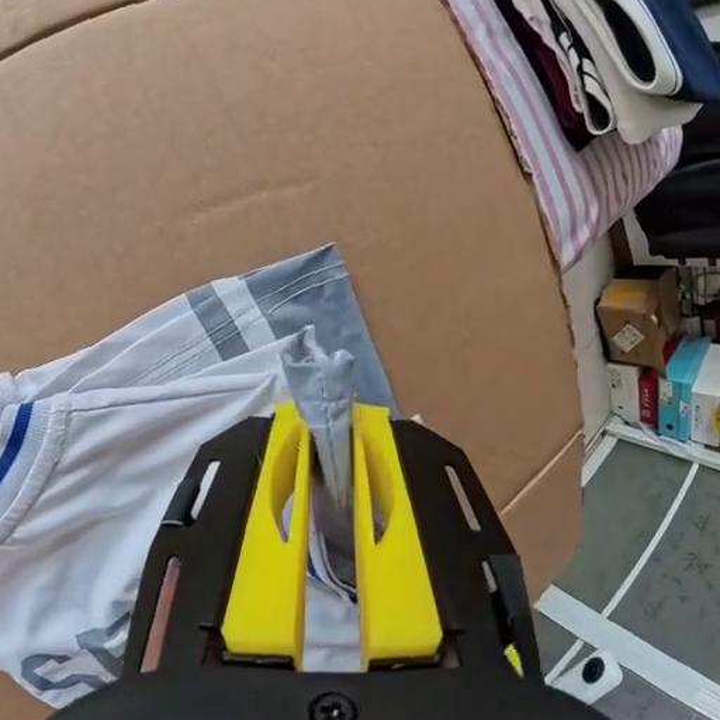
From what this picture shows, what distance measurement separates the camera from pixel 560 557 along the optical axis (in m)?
0.452

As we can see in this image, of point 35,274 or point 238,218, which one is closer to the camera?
point 35,274

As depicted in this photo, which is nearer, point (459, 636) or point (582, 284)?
point (459, 636)

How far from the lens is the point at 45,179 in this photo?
163mm

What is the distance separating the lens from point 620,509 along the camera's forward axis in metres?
1.344

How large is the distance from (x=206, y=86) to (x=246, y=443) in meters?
0.227

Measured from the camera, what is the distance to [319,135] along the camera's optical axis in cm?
23.9

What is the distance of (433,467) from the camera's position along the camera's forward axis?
96 millimetres

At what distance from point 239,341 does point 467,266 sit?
0.607ft

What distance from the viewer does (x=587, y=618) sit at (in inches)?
39.77

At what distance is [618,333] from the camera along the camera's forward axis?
1505 millimetres

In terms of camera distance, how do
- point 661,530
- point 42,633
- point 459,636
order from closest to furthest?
point 459,636 → point 42,633 → point 661,530

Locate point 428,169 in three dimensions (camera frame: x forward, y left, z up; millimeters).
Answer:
(278, -52, 142)

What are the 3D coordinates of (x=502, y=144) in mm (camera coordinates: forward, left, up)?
(314, -128, 191)

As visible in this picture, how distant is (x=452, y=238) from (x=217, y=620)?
0.289 meters

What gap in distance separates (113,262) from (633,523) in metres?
1.757

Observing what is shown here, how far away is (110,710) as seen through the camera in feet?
0.114

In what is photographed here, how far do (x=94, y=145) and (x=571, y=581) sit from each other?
1.629m

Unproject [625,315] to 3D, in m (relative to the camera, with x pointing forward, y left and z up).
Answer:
(1.417, -1.072, 0.201)

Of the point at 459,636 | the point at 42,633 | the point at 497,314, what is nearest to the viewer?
the point at 459,636

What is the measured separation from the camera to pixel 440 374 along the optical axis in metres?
0.298

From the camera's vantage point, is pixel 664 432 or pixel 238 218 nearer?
pixel 238 218

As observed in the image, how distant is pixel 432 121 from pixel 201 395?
0.854 feet
